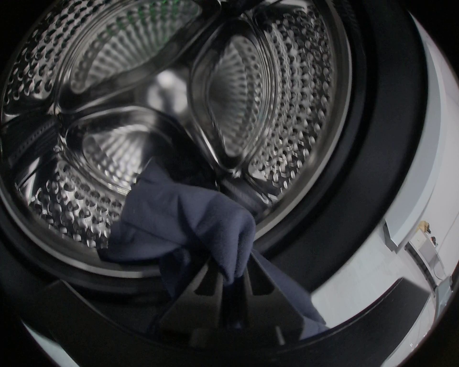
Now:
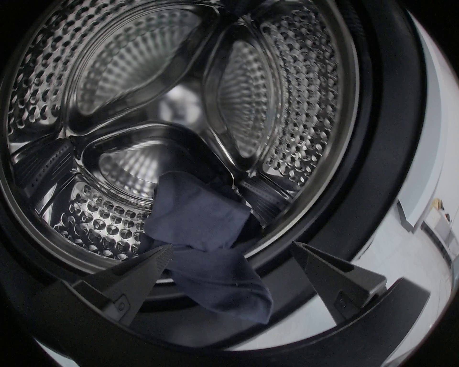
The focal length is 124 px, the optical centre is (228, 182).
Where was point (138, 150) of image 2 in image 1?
[123, 134]
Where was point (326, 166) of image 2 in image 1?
[310, 172]
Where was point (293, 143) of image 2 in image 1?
[281, 146]
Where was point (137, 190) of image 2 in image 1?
[116, 177]
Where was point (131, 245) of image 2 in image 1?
[101, 233]
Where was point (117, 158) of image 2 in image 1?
[100, 140]
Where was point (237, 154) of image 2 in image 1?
[222, 152]
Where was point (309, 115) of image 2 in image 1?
[300, 119]
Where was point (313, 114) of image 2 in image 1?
[303, 118]
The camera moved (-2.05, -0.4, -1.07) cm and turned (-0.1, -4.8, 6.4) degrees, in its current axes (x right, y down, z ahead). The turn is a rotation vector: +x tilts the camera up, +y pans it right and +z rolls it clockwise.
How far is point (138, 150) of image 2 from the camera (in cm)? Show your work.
Same point in image 1: (123, 134)
Lens distortion: too large to triangulate
Depth ≈ 21.3 cm
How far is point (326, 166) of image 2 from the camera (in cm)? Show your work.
Same point in image 1: (310, 172)
Lens distortion: too large to triangulate
Depth ≈ 12.7 cm
